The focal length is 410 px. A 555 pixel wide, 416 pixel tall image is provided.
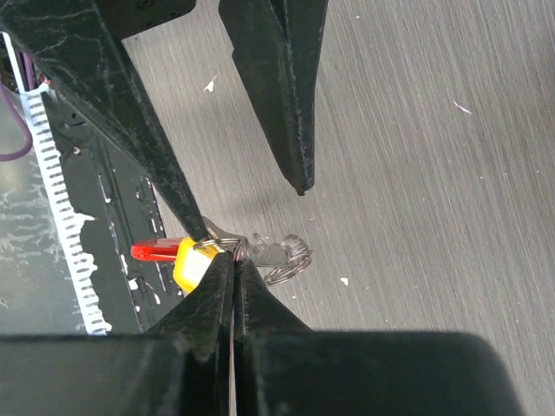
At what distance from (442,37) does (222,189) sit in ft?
1.014

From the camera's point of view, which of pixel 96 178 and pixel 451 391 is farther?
pixel 96 178

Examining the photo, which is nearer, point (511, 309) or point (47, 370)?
point (47, 370)

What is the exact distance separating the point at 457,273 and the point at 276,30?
0.450 m

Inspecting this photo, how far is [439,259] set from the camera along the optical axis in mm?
491

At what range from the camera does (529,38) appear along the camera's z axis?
48.7cm

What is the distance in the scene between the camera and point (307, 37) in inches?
4.61

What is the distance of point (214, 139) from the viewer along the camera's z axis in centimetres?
47.8

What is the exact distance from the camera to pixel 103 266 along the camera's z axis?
0.476m

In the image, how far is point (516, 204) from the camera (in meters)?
0.492

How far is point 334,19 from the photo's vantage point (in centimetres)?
47.8

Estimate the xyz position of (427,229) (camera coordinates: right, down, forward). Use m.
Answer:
(0.174, 0.025, 0.490)

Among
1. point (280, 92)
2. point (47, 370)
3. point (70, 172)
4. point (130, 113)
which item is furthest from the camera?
point (70, 172)

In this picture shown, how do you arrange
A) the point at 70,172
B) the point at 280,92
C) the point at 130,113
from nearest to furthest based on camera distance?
1. the point at 130,113
2. the point at 280,92
3. the point at 70,172

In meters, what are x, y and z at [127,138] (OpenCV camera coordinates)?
(-0.040, -0.019, 0.105)

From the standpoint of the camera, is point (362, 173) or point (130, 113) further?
point (362, 173)

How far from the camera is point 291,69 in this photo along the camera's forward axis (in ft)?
0.394

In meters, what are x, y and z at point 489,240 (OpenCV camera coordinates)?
(0.246, 0.038, 0.492)

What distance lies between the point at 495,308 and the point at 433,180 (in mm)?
168

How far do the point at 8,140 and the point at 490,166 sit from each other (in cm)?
57.6

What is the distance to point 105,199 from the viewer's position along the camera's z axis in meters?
0.474

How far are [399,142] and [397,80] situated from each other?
73 mm

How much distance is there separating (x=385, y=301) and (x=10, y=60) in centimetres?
54.0
